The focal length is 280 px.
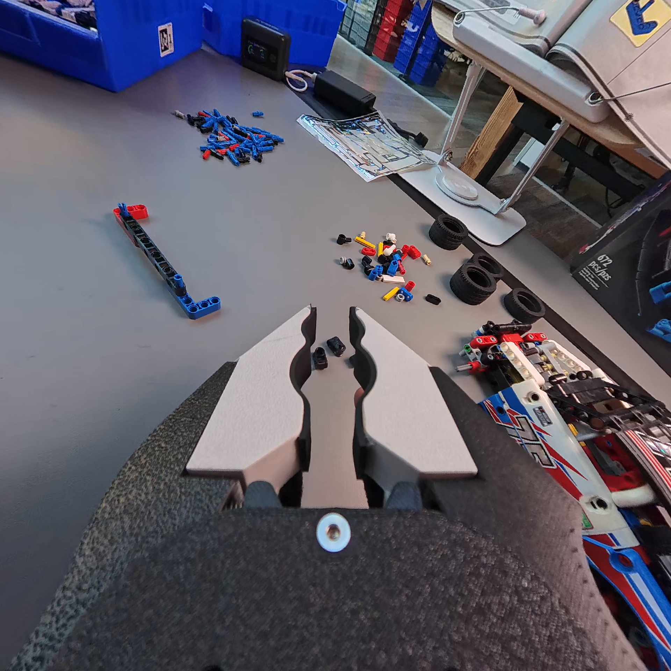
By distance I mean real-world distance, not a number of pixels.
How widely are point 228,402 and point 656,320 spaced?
1.639 ft

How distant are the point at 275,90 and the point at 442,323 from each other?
0.493 meters

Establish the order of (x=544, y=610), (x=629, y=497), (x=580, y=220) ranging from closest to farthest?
(x=544, y=610), (x=629, y=497), (x=580, y=220)

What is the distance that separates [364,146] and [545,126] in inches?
54.19

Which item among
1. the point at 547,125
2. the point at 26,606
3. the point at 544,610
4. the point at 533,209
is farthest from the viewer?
the point at 533,209

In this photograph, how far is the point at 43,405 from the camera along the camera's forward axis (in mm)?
146

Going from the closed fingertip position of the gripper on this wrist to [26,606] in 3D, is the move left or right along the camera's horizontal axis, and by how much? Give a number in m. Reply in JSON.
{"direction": "left", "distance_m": 0.120}

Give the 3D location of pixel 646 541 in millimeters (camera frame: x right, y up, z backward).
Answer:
(162, -107, -146)

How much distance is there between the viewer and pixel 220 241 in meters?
0.248

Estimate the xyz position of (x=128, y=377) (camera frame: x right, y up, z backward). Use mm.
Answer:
(-122, -25, -166)

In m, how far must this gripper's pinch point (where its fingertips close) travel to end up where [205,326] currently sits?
0.103

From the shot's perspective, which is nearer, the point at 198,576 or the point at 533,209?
the point at 198,576

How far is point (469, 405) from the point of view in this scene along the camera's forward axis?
80 mm

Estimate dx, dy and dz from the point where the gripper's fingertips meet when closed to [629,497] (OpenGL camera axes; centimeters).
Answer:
(16.0, -10.2, 0.0)

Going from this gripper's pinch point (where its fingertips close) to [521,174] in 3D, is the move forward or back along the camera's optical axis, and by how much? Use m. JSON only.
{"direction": "forward", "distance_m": 2.850}

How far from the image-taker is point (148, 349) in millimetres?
178

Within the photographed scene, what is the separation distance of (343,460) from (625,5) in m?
0.449

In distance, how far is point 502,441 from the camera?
70 mm

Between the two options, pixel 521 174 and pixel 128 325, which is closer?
pixel 128 325

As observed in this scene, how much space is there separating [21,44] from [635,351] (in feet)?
2.531

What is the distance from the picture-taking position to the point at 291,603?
0.137 ft

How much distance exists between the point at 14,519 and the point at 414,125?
3.653 meters

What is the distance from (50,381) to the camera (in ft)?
0.502

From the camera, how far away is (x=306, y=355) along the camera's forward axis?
0.104m

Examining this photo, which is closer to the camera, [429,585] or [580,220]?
[429,585]

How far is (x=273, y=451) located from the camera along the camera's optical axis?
0.067 meters

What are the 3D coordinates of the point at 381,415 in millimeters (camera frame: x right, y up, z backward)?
(12, -22, -77)
